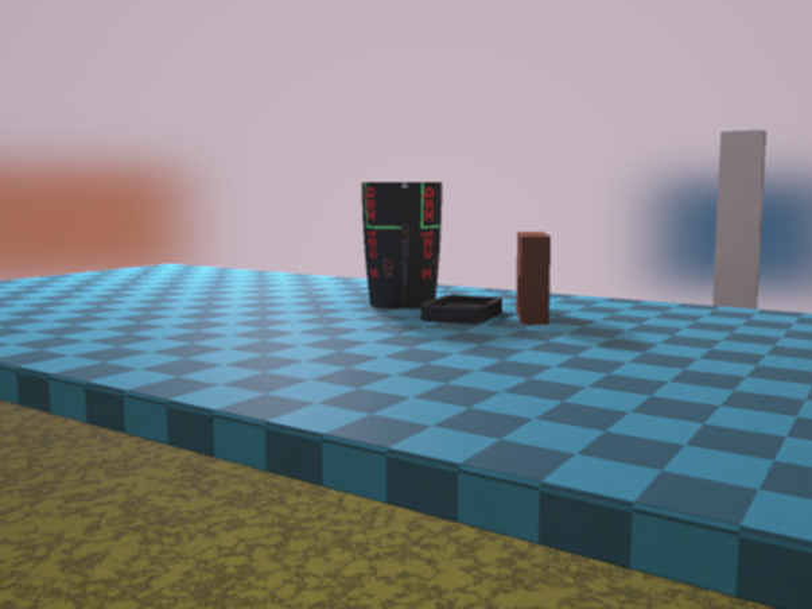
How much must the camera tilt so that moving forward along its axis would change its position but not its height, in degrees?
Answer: 9
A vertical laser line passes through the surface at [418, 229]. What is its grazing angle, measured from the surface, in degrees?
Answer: 2
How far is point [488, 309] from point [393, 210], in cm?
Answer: 14.9
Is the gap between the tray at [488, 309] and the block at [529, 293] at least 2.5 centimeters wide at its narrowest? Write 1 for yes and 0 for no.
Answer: 0
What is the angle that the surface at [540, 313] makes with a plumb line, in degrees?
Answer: 0
